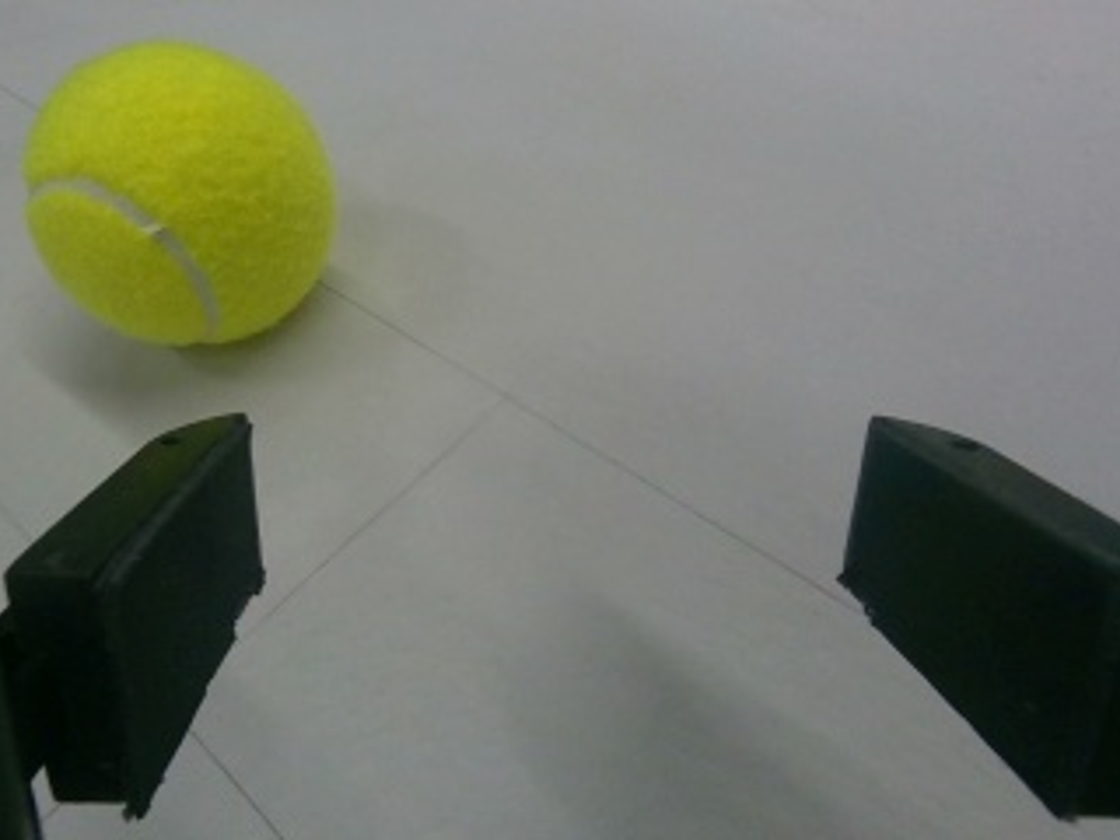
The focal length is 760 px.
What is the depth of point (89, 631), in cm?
6.3
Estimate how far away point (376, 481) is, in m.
0.163
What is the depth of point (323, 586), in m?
0.149
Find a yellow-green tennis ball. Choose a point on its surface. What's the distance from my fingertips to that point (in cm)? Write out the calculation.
Where the fingertips would meet: at (541, 463), depth ≈ 11.2 cm
Yellow-green tennis ball: at (176, 162), depth ≈ 14.9 cm
Forward = object depth − fingertip depth = 14.9 − 11.2 = 3.7 cm
Right of the fingertips ≈ -6.9 cm
Down from the fingertips ≈ -5.7 cm
Straight-line distance = √(forward² + right² + down²) = √(3.7² + (-6.9)² + (-5.7)²) = 9.7 cm
